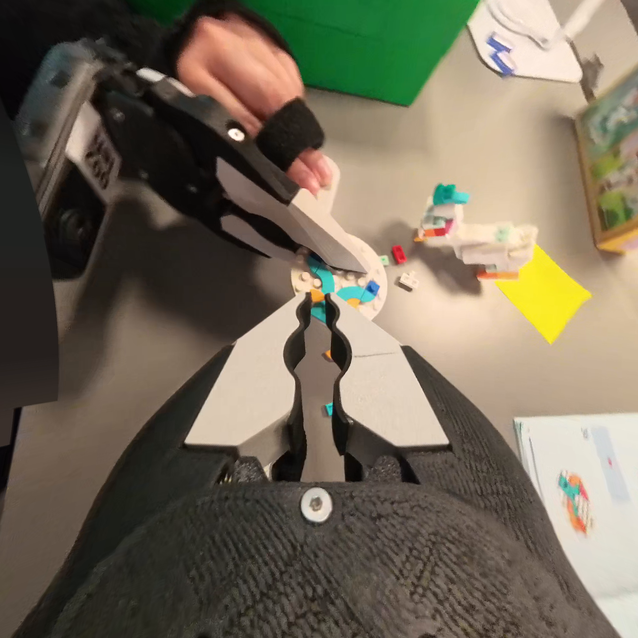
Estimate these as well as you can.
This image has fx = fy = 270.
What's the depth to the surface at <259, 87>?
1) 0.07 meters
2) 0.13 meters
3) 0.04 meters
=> 2)
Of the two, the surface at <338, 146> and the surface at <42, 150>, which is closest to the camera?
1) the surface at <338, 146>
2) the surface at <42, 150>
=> 2)
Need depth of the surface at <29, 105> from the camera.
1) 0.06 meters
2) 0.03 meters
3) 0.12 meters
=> 3)
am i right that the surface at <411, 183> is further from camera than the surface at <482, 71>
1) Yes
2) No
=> 2)
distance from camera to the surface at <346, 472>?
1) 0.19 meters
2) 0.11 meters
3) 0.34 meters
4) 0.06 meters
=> 1)
